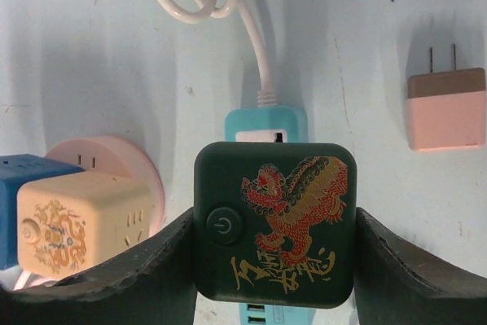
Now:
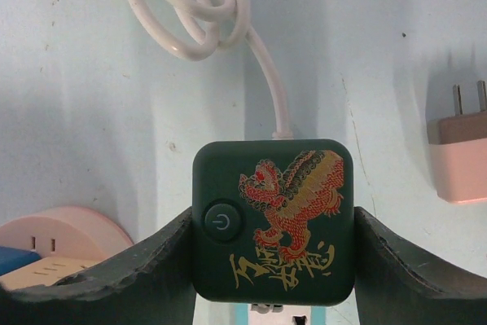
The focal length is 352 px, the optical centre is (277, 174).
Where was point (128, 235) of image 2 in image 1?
[151, 162]
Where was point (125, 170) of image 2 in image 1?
[152, 108]
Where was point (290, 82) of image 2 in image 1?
[289, 39]
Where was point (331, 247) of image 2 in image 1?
moved
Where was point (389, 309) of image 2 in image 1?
on the gripper
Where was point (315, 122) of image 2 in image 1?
[310, 78]
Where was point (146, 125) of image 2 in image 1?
[171, 71]
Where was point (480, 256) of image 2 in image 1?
[443, 202]
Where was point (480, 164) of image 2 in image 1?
[441, 117]
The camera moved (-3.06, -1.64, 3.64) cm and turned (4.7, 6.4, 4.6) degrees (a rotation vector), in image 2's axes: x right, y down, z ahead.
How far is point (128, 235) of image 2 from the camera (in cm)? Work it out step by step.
Same point in image 1: (151, 162)
Lens distortion: small
Without the rotation = (151, 162) rotated by (-4.7, -6.4, -4.6) degrees = (105, 203)
Parallax in y = 203 - 235 = -32 px
Pixels from centre = 203 - 174 = 29 px
Depth = (focal length * move down - pixels from centre * move ahead) / parallax = (352 * (-1.64) - 29 * 3.64) / (-32) = (-577.28 - 105.56) / (-32) = -682.84 / (-32) = 21.3 cm
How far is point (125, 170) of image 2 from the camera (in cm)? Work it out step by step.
Same point in image 1: (152, 108)
Lens distortion: small
Without the rotation = (152, 108) rotated by (-4.7, -6.4, -4.6) degrees = (103, 147)
Parallax in y = 147 - 170 = -23 px
Pixels from centre = 147 - 174 = -27 px
Depth = (focal length * move down - pixels from centre * move ahead) / parallax = (352 * (-1.64) - (-27) * 3.64) / (-23) = (-577.28 - (-98.28)) / (-23) = -479 / (-23) = 20.8 cm
